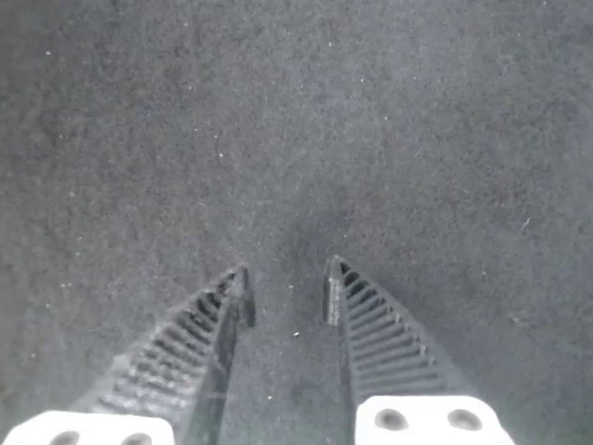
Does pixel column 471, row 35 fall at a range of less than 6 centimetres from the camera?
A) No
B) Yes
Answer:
A)
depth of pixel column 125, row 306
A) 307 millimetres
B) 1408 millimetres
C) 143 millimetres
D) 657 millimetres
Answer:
C)
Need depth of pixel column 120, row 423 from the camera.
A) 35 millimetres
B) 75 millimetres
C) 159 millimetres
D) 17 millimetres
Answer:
B)
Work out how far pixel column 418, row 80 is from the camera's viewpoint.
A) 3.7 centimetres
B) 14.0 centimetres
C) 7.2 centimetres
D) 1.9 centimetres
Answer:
B)
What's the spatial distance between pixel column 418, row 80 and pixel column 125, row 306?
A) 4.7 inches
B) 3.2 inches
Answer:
A)
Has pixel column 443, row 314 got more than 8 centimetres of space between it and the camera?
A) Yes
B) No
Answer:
A)
